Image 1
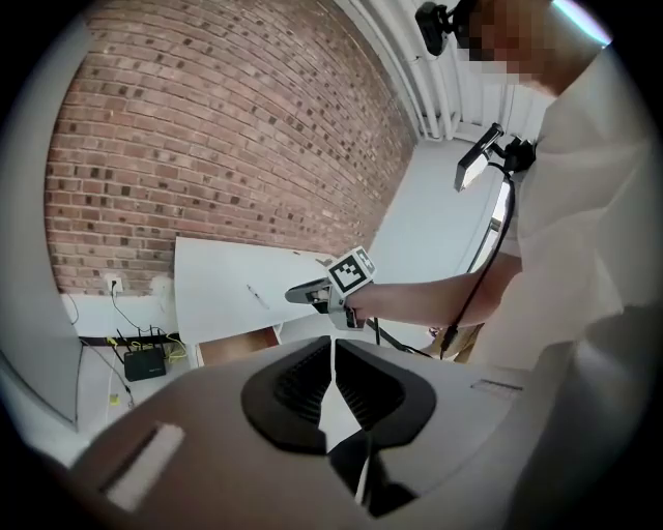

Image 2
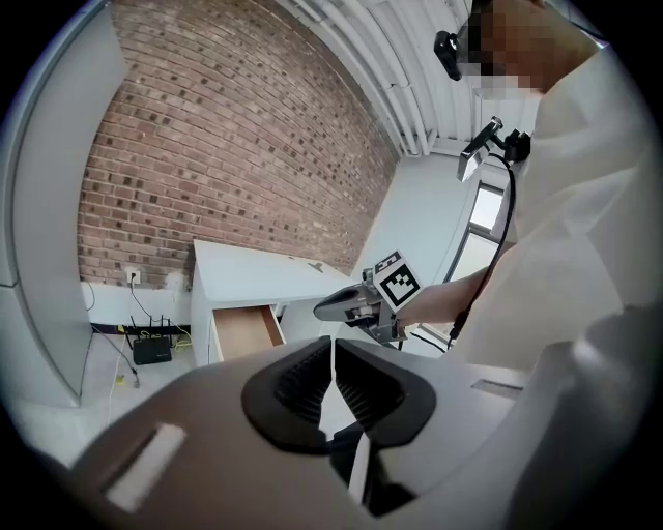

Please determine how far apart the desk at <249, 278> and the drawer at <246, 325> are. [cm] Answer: 23.4 centimetres
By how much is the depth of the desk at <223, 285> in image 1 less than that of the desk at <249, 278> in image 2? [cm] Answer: 19.6 centimetres
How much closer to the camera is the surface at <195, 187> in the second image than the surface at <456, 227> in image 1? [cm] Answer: 82.3 centimetres
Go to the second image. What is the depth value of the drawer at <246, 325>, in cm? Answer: 68.2 centimetres
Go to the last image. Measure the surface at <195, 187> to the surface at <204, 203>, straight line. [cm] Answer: 10.9 centimetres
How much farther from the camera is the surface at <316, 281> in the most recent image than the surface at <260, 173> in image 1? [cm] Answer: 32.7 centimetres
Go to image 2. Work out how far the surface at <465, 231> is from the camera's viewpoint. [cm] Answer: 168.6 centimetres
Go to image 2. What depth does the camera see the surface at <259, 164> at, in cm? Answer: 88.2 centimetres
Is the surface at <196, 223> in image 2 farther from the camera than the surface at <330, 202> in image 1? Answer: nope
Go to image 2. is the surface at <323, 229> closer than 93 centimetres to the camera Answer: nope
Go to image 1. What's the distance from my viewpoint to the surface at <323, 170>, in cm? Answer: 102.9 centimetres
